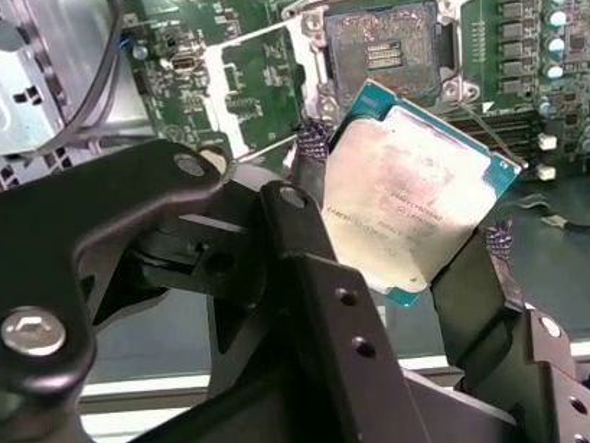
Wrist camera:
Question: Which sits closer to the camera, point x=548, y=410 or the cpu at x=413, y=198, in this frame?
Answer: For point x=548, y=410 versus the cpu at x=413, y=198, closer to the camera is point x=548, y=410.

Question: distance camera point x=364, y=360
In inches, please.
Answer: The z-distance from the camera to point x=364, y=360 is 2.9 inches.

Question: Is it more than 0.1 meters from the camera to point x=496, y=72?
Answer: yes

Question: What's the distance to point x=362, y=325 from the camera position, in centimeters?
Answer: The range from the camera to point x=362, y=325 is 8.1 centimeters.

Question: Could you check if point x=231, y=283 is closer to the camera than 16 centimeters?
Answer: yes

